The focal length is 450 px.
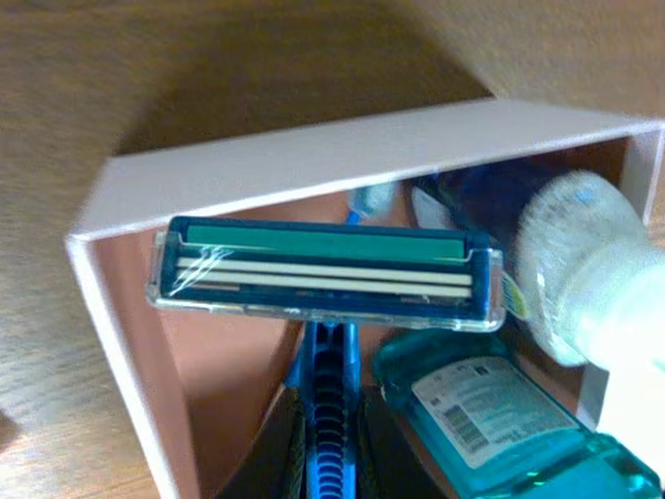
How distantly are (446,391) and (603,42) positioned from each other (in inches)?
8.23

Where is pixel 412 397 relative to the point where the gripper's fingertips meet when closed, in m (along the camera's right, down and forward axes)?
(0.044, 0.045, 0.146)

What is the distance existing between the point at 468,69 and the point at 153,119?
154 mm

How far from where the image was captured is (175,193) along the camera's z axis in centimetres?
13.3

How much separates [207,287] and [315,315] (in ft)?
0.055

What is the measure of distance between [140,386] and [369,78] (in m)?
0.164

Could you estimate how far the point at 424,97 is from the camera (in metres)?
0.226

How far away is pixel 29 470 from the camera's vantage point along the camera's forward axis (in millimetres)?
234

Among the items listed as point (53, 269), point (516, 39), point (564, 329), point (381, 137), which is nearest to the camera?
point (564, 329)

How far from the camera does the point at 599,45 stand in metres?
0.246

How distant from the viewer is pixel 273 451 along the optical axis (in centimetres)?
6.7

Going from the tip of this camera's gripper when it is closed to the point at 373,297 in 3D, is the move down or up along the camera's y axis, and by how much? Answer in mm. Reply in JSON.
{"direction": "up", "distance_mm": 27}

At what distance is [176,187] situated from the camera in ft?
0.451

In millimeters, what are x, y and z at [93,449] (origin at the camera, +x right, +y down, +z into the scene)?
(-130, 109, 242)

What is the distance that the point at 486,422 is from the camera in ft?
0.691

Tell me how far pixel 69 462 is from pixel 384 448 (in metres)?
0.244

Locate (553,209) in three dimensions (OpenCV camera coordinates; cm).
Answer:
(7.3, -1.3, 14.9)

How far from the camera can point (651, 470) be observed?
0.623ft

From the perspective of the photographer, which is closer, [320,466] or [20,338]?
[320,466]

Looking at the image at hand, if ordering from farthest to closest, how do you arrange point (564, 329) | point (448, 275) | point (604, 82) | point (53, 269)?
point (604, 82) > point (53, 269) > point (564, 329) > point (448, 275)

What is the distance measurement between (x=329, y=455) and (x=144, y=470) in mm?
224

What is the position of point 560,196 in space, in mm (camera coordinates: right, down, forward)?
(76, -18, 150)

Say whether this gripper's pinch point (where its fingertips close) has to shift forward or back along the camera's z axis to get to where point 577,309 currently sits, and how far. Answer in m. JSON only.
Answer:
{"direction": "forward", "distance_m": 0.047}

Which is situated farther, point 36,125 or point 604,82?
point 604,82

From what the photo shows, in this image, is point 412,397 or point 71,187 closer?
point 71,187

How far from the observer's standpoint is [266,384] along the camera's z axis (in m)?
0.261

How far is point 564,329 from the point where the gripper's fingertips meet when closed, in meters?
0.095
